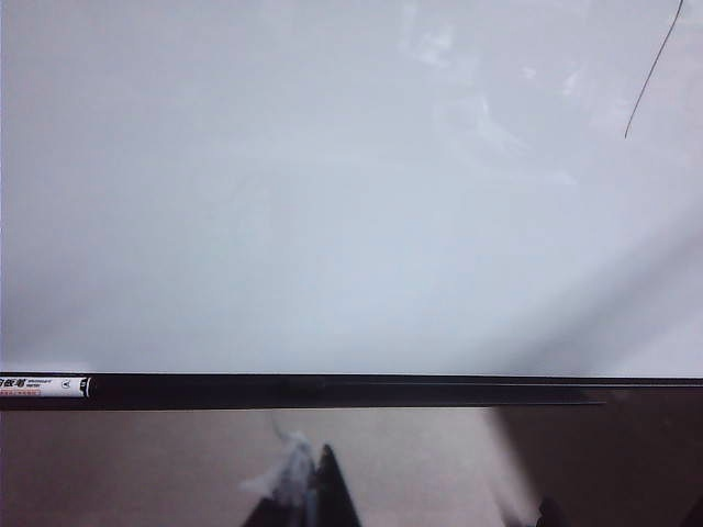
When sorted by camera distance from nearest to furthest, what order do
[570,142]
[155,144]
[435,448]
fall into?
[155,144], [570,142], [435,448]

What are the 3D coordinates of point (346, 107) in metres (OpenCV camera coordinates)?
(-0.010, -0.107, 0.339)

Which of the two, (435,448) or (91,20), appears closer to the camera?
(91,20)

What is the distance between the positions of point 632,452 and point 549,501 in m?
0.461

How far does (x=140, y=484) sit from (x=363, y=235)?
38.54 inches

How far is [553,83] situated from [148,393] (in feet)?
1.333

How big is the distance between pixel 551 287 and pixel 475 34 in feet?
0.750

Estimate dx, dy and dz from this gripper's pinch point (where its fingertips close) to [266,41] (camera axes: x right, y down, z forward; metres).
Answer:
(-0.049, -0.177, 0.215)

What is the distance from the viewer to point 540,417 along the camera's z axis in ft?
4.833

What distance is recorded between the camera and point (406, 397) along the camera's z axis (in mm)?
456

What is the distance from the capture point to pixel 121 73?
305 millimetres

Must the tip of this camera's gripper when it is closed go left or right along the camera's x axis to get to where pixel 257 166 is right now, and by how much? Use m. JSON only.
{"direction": "left", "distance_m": 0.063}

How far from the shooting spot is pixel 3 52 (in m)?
0.288

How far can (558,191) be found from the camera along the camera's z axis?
1.316 feet

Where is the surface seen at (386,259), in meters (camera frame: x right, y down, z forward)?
(0.020, -0.004, 0.402)

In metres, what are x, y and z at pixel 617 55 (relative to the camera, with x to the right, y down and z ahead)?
(0.183, -0.149, 0.356)

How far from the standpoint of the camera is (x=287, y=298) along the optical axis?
404mm

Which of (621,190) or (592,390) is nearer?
(621,190)

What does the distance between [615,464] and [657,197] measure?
119.1 centimetres

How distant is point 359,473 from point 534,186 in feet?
3.255

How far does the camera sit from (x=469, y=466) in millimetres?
1272

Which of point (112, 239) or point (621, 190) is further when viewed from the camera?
point (621, 190)

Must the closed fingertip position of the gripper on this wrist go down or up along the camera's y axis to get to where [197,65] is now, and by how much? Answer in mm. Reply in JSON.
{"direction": "up", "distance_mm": 162}

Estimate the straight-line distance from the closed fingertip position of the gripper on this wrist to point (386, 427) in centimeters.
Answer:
131.2

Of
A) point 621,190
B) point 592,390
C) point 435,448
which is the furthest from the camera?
point 435,448

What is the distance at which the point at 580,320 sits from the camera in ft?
1.553

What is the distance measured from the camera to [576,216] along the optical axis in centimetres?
41.6
